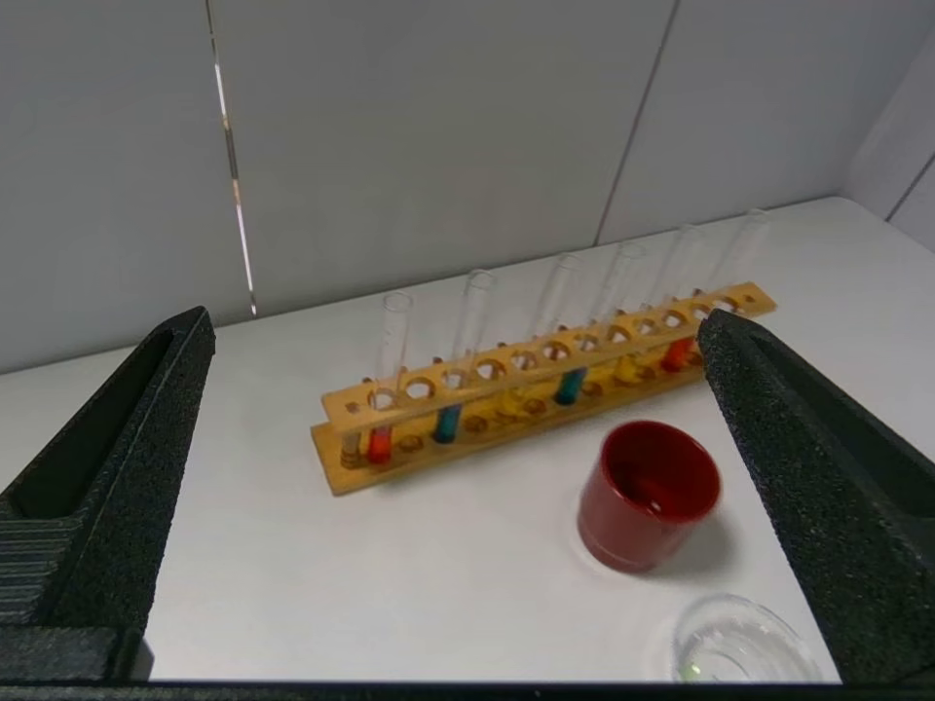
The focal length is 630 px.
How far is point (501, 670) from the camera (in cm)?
41.7
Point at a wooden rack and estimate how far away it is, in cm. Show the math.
Pixel: (504, 395)
Edges: (317, 449), (774, 306)
Size in the image = sqrt((774 - 317)^2 + (449 - 306)^2) = 479 px
Actual size: about 42.0 cm
Depth = focal length * actual size / size in the image = 630 * 42.0 / 479 = 55.2 cm
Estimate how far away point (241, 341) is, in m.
0.62
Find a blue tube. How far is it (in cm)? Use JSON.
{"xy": [570, 386], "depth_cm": 54.5}
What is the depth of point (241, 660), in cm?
41.5
